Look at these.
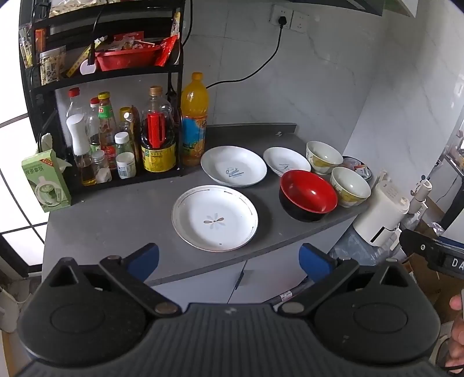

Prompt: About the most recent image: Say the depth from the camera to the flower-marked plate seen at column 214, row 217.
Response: ~52.8 centimetres

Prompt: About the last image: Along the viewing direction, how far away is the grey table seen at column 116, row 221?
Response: ~47.6 centimetres

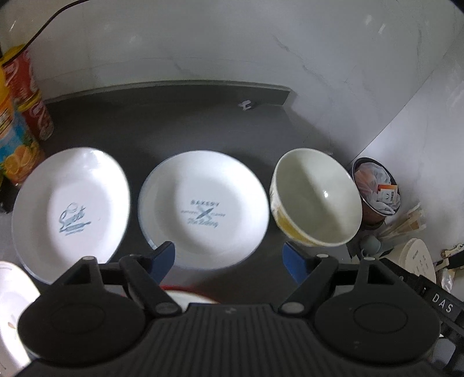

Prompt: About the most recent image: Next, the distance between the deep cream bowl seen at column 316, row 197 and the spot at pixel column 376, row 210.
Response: ~37.4 centimetres

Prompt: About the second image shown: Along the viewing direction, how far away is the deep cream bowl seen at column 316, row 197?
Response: ~35.2 centimetres

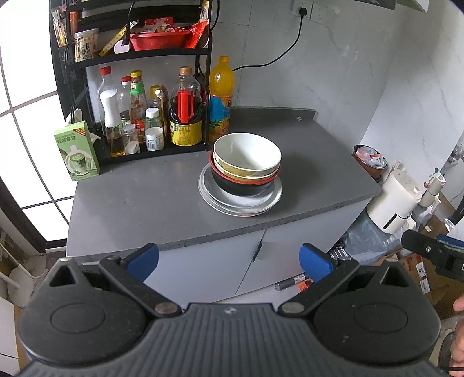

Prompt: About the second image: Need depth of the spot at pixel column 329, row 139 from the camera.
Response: ~70.0 centimetres

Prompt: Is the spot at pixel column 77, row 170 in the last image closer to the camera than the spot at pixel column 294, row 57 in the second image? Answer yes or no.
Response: no

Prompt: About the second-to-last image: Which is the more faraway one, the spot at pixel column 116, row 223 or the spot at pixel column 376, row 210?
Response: the spot at pixel column 376, row 210

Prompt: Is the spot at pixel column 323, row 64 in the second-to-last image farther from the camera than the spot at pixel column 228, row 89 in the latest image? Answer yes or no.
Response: no

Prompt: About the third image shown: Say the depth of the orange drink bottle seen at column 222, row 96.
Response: ~59.4 centimetres

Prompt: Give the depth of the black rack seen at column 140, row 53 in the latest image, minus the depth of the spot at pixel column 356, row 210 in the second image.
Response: 13.8 centimetres

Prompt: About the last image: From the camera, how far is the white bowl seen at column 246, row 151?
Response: ~54.4 centimetres

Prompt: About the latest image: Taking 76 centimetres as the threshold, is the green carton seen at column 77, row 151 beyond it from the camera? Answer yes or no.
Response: no

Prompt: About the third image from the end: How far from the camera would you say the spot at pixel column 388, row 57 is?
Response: ~81.6 centimetres

